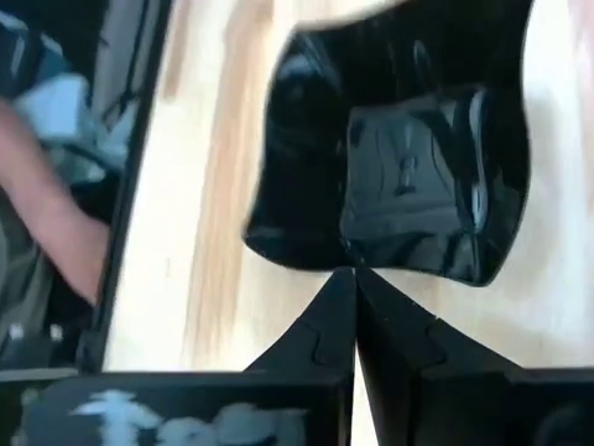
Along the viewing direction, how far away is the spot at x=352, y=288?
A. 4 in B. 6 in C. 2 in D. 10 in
A
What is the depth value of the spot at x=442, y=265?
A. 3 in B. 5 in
B
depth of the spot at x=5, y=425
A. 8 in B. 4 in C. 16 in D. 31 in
A
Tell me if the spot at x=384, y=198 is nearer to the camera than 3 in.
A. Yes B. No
B
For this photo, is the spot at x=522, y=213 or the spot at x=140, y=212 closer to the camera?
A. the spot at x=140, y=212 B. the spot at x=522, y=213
B
